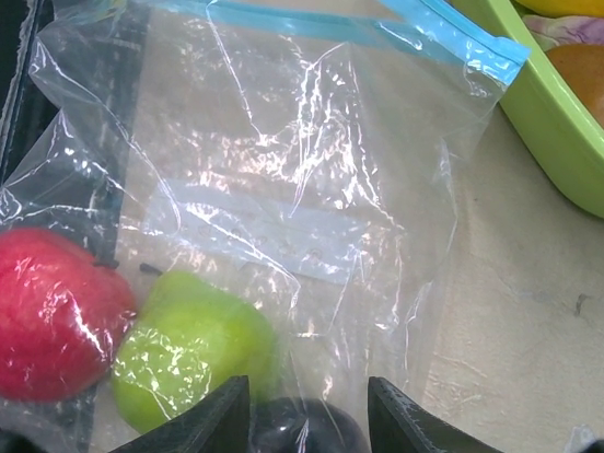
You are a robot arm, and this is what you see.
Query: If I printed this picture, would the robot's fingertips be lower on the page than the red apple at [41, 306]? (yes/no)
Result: Yes.
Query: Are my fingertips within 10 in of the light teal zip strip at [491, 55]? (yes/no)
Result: Yes.
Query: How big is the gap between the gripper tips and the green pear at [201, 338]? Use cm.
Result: Estimated at 6.4 cm.
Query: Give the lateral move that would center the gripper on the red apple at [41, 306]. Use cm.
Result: Roughly 10.8 cm left for the red apple at [41, 306].
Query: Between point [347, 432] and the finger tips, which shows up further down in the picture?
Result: Point [347, 432] is further down in the picture.
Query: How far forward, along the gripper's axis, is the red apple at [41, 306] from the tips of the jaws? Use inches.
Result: Looks like 1.9 in.
